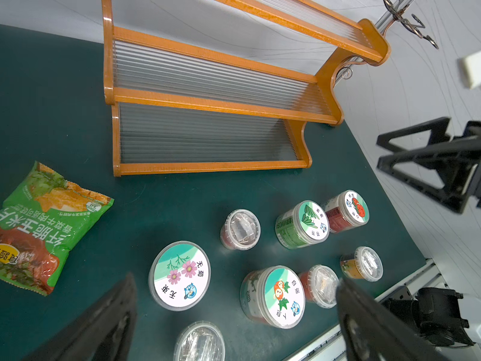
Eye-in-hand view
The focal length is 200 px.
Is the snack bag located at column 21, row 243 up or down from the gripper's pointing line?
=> Down.
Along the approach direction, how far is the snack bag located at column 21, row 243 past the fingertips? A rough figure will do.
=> 132 millimetres.
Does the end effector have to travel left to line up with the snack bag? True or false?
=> True.
